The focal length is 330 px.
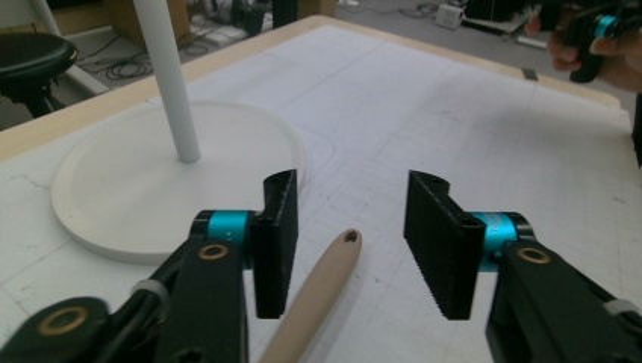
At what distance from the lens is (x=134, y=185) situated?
0.26 m

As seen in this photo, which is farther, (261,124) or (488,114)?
(488,114)

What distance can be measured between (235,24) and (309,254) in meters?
2.51

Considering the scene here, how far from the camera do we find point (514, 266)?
0.211ft

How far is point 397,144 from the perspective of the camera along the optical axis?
35.5 centimetres

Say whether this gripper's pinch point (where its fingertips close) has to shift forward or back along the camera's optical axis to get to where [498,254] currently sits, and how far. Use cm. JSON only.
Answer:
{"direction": "back", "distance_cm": 3.6}

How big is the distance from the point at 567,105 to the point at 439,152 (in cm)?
26.1

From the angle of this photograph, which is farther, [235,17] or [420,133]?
[235,17]

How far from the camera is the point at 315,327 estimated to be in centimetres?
19.3

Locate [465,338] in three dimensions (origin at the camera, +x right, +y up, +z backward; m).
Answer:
(0.090, -0.098, -0.204)

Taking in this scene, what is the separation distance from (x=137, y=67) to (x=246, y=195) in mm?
2001

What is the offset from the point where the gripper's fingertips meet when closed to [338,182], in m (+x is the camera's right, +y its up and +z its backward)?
(0.006, 0.007, -0.189)

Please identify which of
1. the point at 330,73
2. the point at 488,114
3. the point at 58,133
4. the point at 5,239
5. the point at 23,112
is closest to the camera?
the point at 5,239

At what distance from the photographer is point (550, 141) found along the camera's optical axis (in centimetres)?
38.5

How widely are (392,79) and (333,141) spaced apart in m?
0.19

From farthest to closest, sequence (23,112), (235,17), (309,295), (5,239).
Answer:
1. (235,17)
2. (23,112)
3. (5,239)
4. (309,295)

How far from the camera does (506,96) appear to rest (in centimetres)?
46.6

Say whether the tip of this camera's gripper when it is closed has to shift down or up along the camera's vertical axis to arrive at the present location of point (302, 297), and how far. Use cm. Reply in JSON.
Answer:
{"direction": "down", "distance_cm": 6.4}

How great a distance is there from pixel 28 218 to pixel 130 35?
2.31 m

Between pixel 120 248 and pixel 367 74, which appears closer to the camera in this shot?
pixel 120 248

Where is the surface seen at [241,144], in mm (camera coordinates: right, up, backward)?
(-77, 36, -316)

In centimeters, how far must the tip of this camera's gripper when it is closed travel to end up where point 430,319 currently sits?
14.1

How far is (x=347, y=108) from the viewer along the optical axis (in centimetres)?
40.4

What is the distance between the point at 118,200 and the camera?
0.25 m

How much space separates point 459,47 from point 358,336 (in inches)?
107.93

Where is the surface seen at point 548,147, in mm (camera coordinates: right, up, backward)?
(261, 39, -373)

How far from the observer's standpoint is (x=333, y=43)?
0.57m
